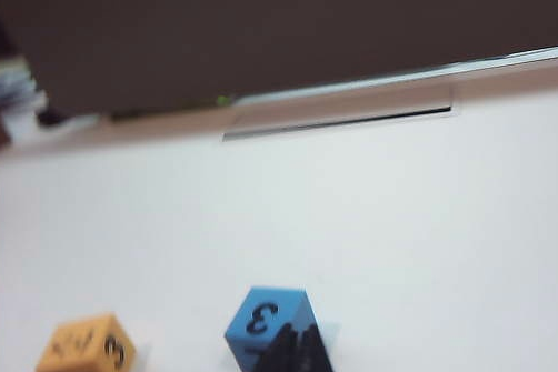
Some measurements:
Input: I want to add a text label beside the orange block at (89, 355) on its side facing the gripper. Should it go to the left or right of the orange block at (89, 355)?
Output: right
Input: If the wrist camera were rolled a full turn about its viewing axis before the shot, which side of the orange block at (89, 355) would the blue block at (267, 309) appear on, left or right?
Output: right
